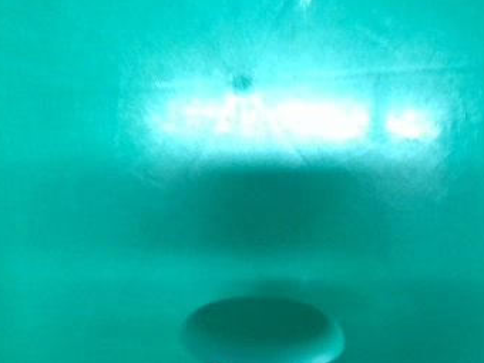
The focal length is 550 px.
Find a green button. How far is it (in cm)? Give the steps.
Position in the image: (258, 339)
Endpoints: (182, 339), (342, 339)
Apparent size = 342 - 182 = 160 px
Physical size ≈ 3.9 cm
Depth = focal length · physical size / apparent size = 550 · 3.9 / 160 = 13.4 cm
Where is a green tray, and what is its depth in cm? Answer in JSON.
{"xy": [121, 123], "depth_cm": 18.1}
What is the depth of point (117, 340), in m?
0.194
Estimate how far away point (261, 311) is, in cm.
14.8
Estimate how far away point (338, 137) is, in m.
0.183
